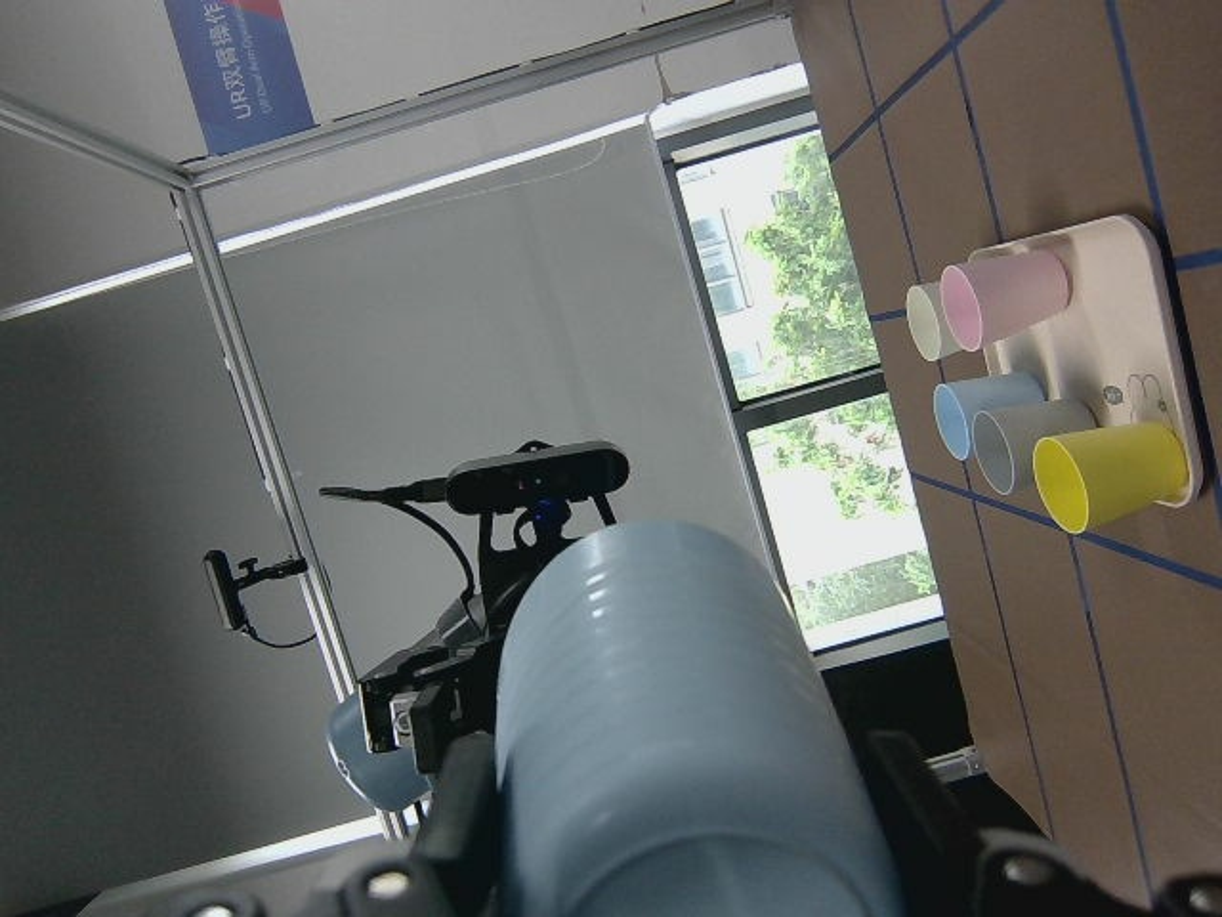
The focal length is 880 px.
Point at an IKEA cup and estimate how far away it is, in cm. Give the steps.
Position in the image: (957, 400)
Opposite edges: (940, 430), (1019, 370)
Apparent size = sqrt((1019 - 940)^2 + (430 - 370)^2) = 99 px
True size ≈ 9.6 cm
Depth = focal length * true size / apparent size = 880 * 9.6 / 99 = 85.3 cm
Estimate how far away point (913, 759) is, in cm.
14.1
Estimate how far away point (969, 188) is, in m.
0.874
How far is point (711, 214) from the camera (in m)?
2.324
